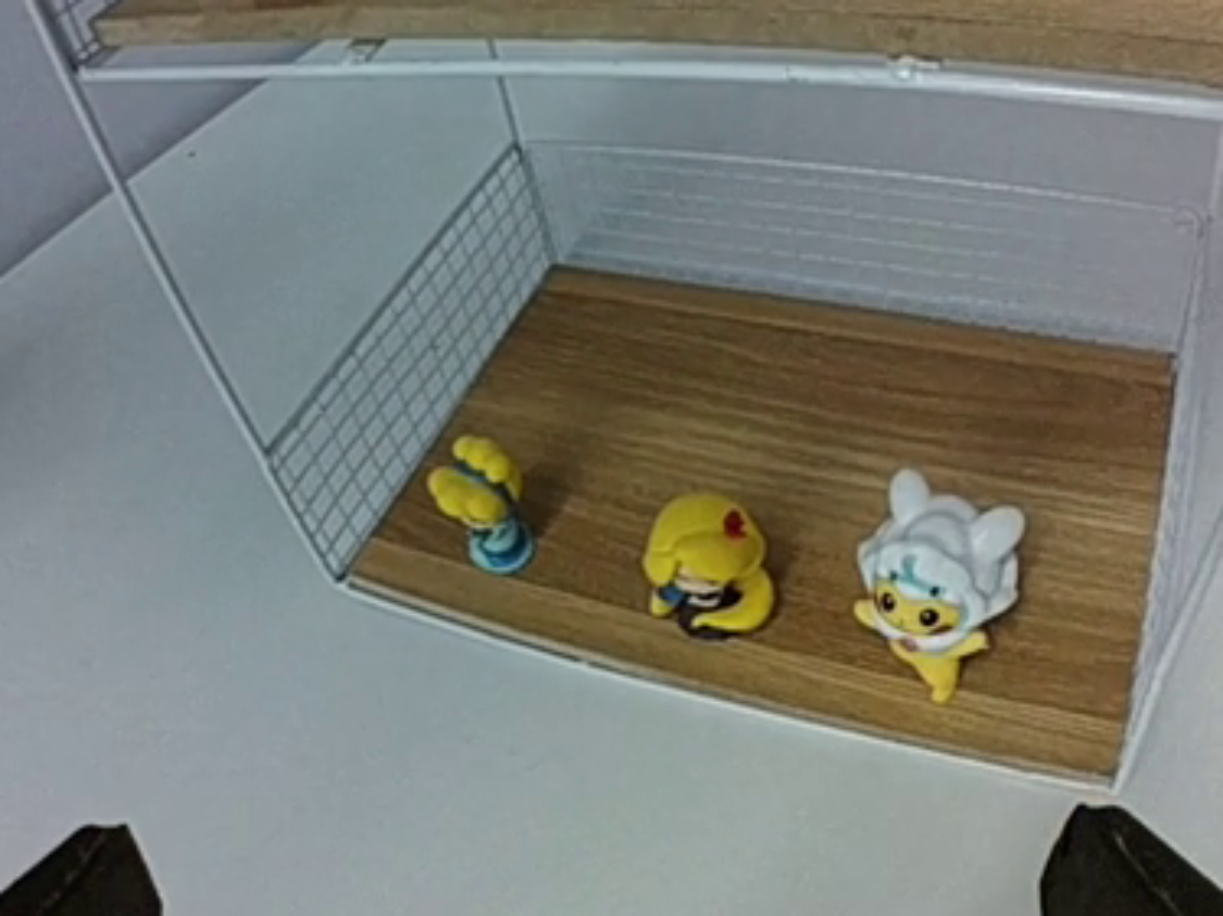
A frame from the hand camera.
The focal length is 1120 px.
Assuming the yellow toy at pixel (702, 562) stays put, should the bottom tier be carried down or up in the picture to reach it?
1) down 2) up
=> 1
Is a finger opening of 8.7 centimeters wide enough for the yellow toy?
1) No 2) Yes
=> 2
